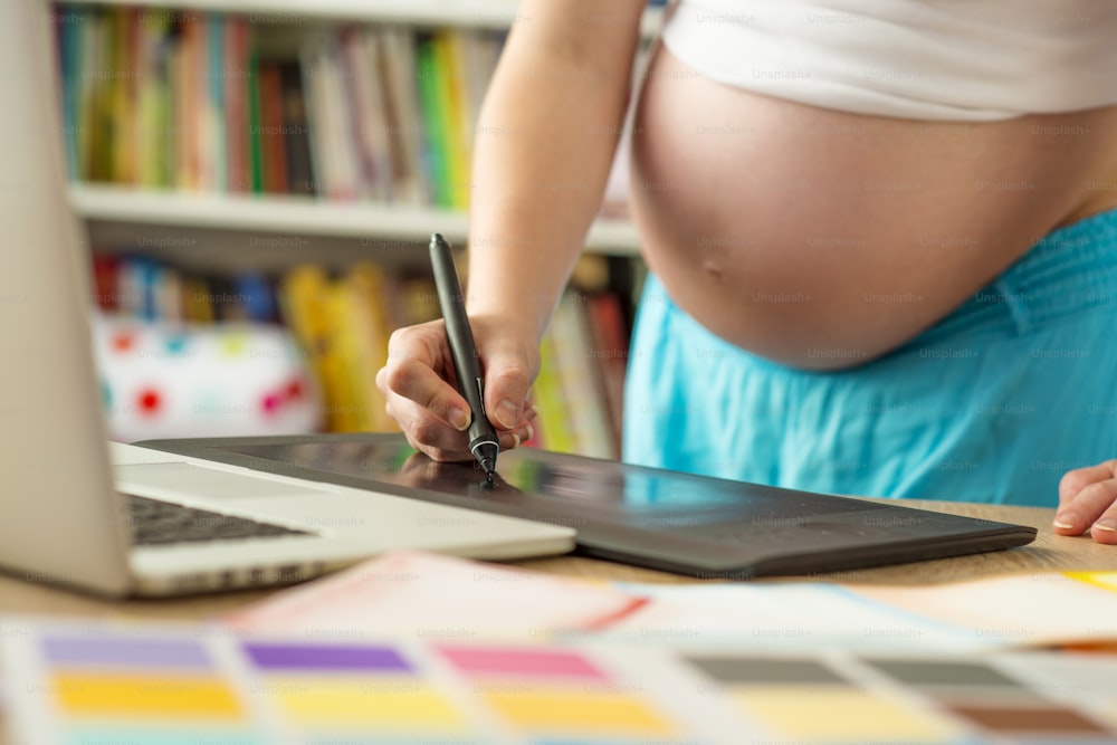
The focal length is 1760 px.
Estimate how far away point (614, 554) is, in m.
0.872
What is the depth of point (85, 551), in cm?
73.1
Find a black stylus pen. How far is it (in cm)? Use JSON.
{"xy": [464, 353], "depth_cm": 117.9}
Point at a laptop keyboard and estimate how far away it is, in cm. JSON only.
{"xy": [191, 523], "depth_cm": 82.7}
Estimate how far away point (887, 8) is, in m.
1.352
